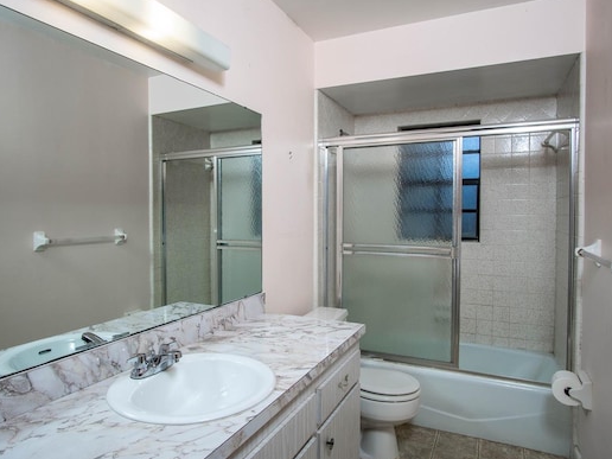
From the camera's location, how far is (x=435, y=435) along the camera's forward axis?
2320 millimetres

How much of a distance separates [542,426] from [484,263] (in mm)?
1233

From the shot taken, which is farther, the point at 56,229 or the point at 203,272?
the point at 203,272

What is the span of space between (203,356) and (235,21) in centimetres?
148

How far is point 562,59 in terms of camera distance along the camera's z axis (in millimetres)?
2118

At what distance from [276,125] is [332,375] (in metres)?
1.36

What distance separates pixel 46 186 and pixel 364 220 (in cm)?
192

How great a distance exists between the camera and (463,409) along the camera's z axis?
2.31 metres

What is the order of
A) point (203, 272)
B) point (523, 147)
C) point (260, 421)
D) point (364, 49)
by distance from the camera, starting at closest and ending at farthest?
point (260, 421) < point (203, 272) < point (364, 49) < point (523, 147)

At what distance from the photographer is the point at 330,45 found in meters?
2.56

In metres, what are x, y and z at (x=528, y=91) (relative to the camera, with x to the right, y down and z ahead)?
(1.59, -0.98, 2.71)

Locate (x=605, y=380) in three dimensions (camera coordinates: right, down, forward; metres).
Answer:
(1.22, 0.61, 1.56)

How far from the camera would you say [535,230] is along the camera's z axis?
289 centimetres

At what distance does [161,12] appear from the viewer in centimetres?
123

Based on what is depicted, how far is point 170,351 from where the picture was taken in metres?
1.17

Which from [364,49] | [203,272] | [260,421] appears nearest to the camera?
[260,421]

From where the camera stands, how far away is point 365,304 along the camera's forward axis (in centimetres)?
261

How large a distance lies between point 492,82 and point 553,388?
1858mm

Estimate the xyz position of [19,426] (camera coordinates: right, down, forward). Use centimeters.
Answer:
(-64, 44, 82)

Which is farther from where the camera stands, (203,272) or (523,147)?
(523,147)

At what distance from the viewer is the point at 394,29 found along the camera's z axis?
2.38 metres

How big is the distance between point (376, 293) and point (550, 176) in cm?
161

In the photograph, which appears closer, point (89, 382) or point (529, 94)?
point (89, 382)
